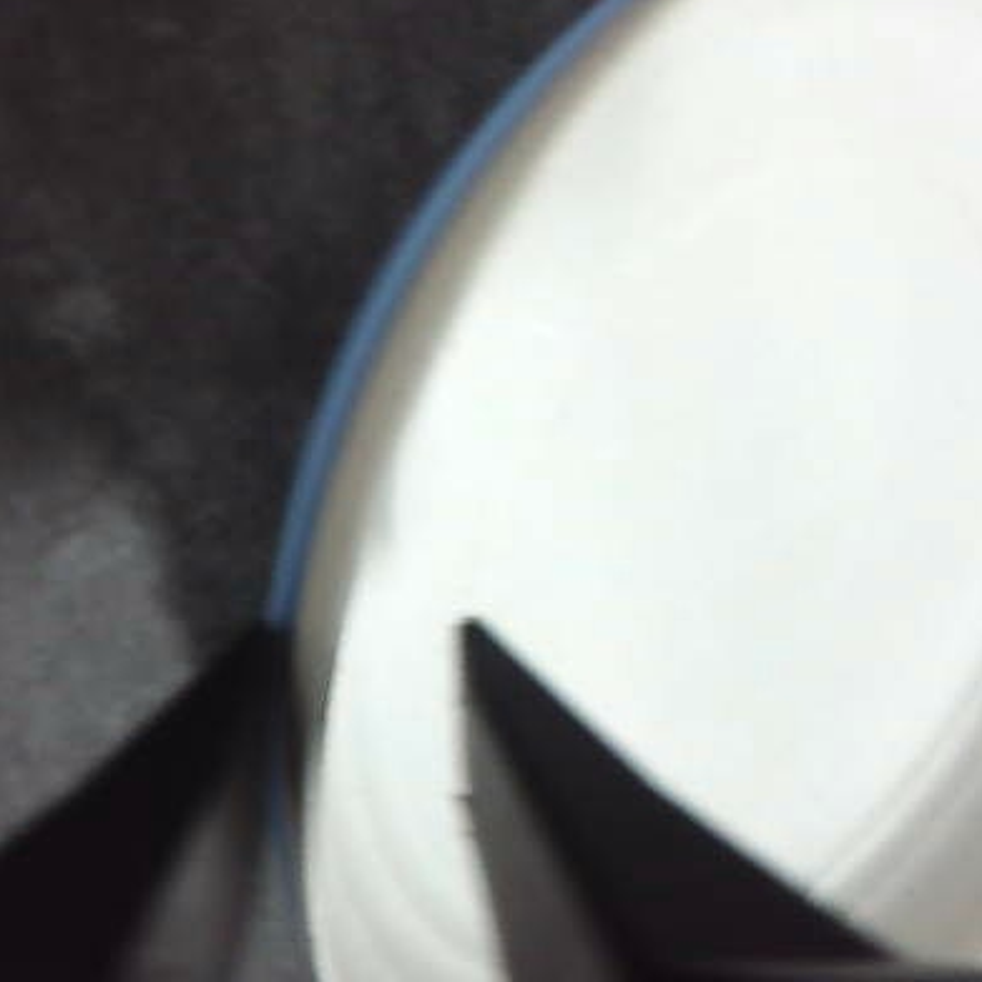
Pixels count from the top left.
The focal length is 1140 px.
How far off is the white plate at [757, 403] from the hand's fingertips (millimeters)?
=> 81 millimeters
